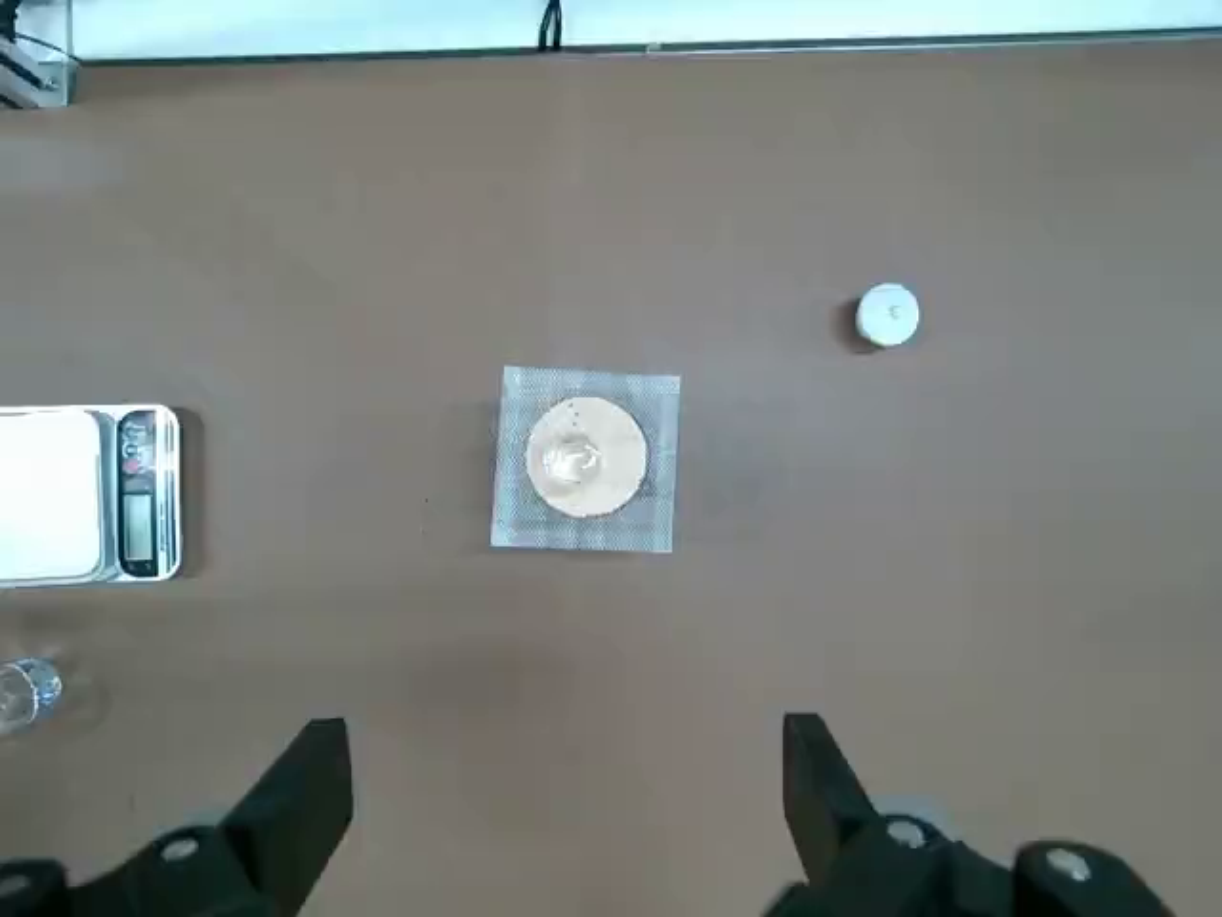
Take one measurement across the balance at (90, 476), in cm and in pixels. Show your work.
Actual span ≈ 14.5 cm
Edge pixels: (90, 405), (90, 581)
Span in the image = 581 - 405 = 176 px
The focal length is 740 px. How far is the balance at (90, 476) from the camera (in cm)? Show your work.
Depth = focal length * actual span / span in the image = 740 * 14.5 / 176 = 61.0 cm
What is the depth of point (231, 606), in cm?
63.5
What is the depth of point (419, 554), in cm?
63.9
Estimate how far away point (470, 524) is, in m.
0.640
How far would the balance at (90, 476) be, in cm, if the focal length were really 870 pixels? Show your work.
Depth = focal length * actual span / span in the image = 870 * 14.5 / 176 = 71.7 cm
